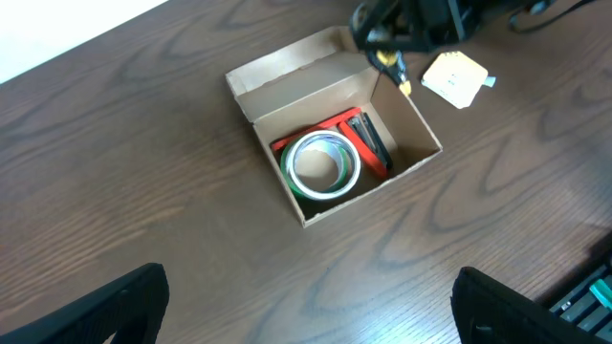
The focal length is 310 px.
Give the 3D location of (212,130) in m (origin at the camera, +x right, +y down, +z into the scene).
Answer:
(-0.150, -0.067, 0.490)

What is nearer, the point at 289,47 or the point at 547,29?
the point at 289,47

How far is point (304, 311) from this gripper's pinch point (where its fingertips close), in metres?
0.361

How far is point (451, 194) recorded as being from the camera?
0.461 meters

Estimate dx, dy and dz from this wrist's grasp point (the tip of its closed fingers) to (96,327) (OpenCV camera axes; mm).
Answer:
(-46, 1, -27)

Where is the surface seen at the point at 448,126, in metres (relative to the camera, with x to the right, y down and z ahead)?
(0.222, -0.073, 0.489)

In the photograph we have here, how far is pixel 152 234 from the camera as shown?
1.473 ft

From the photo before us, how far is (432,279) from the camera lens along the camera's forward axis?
0.430m

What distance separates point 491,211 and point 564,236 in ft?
0.351

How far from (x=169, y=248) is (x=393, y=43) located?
39.2 cm

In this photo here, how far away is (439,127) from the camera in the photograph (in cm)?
48.8

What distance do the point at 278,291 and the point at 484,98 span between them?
0.440 m

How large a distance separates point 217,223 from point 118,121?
0.237 meters

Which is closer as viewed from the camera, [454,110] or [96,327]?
[96,327]

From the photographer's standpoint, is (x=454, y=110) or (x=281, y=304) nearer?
(x=281, y=304)

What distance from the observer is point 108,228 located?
1.481 ft

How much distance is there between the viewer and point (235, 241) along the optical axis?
1.463 ft

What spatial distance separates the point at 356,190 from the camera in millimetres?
460

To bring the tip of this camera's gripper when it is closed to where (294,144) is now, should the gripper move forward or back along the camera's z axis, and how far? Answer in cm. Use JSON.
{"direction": "forward", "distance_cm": 29.5}

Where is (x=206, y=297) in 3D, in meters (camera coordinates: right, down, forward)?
(-0.140, 0.172, 0.426)

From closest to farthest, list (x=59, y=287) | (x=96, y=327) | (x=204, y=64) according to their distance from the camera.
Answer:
(x=96, y=327) < (x=59, y=287) < (x=204, y=64)

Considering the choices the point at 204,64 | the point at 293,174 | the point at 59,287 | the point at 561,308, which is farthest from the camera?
the point at 204,64

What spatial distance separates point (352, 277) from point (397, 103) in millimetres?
247

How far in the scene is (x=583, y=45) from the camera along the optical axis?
1.728 feet

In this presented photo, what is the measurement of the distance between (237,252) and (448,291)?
30.0 cm

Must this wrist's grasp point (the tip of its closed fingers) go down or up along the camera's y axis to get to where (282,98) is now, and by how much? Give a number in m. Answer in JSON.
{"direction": "up", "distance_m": 0.131}

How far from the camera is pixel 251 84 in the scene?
493mm
